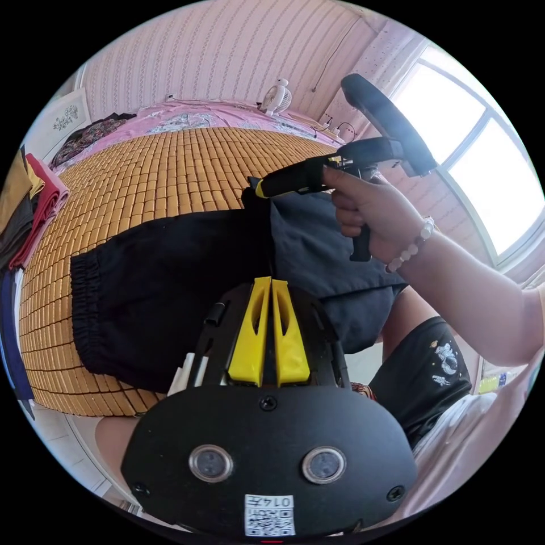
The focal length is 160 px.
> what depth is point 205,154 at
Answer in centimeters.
38.9 centimeters.
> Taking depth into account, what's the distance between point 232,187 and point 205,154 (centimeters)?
20.9 centimeters.
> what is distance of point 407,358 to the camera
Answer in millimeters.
253 millimeters.
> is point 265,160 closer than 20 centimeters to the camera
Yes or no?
No.
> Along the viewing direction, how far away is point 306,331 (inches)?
3.1 inches.
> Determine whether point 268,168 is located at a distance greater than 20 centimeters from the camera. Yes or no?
Yes.
